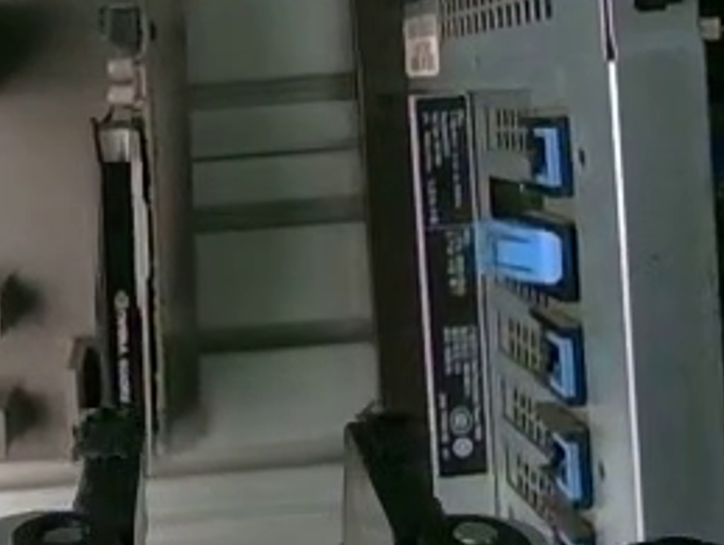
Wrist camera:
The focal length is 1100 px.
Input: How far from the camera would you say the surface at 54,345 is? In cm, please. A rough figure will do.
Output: 35 cm or so.
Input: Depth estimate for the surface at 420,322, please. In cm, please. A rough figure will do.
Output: Depth: 35 cm.
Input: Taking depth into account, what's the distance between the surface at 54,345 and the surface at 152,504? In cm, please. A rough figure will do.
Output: That's roughly 6 cm.
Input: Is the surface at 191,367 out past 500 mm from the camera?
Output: no
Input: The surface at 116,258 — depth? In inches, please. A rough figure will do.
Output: 11 in.
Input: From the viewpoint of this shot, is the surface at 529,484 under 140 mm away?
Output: no
